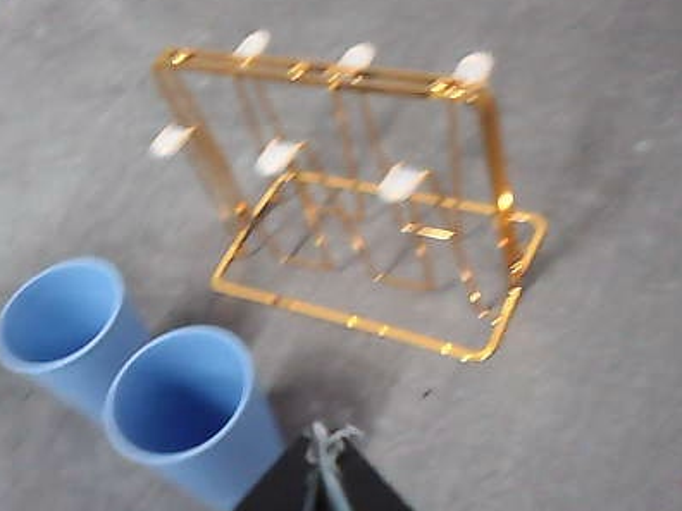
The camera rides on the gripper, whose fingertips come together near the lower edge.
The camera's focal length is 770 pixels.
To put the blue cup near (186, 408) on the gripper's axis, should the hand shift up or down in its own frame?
down
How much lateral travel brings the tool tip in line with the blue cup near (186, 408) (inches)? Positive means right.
-3.4
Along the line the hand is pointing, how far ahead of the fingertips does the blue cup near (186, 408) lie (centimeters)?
31.5
